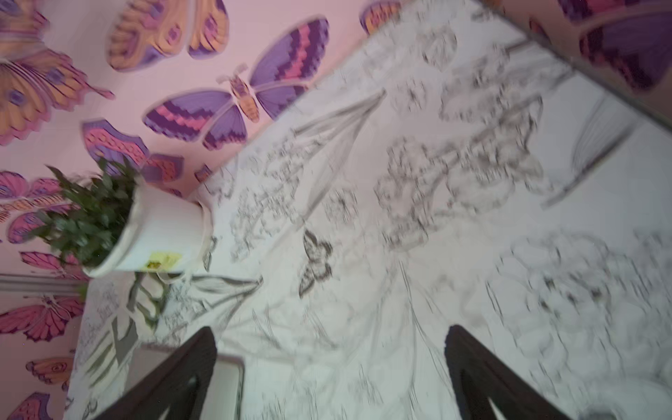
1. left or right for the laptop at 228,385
left
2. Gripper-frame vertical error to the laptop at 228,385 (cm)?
down: 28.5 cm
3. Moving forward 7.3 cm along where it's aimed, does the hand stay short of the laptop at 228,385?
yes
